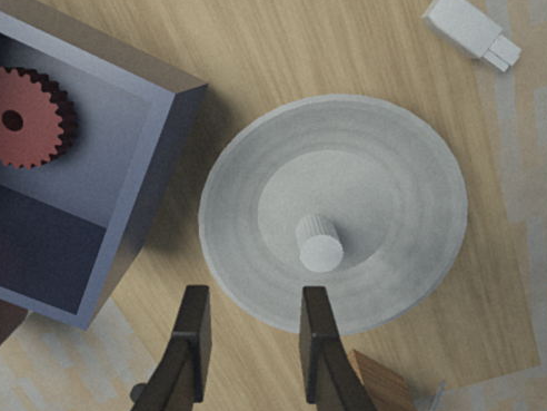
The distance from the gear seen at [6, 124] to the plate seen at [345, 180] is 18.1 cm.
The distance from the surface at [467, 243] to the cap seen at [318, 243] is 10.1 cm.
The distance from the surface at [488, 55] to the bin seen at [55, 203] is 24.6 cm.
The distance from the block seen at [391, 401] to the plug seen at [469, 31] is 21.2 cm.
The distance from the surface at [195, 222] to the surface at [419, 232] is 13.0 cm.
The distance from the surface at [388, 254] to the surface at [541, 196] is 9.3 cm.
